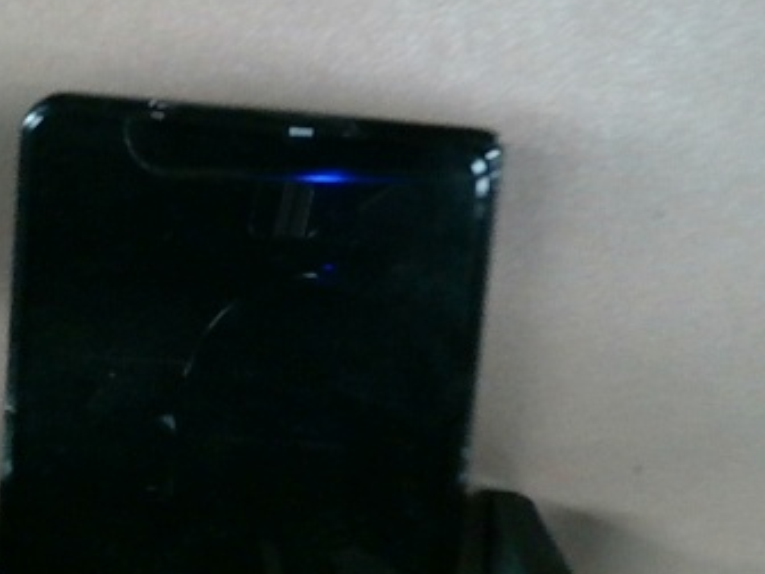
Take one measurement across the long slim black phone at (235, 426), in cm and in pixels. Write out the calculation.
Physical size ≈ 7.0 cm
Endpoints: (6, 414), (467, 440)
Apparent size = √((467 - 6)² + (440 - 414)²) = 462 px
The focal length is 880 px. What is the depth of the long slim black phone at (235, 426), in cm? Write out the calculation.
Depth = focal length × physical size / apparent size = 880 × 7.0 / 462 = 13.3 cm
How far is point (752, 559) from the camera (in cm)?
14.2
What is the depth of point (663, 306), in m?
0.138
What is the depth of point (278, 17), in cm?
13.7
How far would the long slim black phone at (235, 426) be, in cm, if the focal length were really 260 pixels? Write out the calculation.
Depth = focal length × physical size / apparent size = 260 × 7.0 / 462 = 3.9 cm
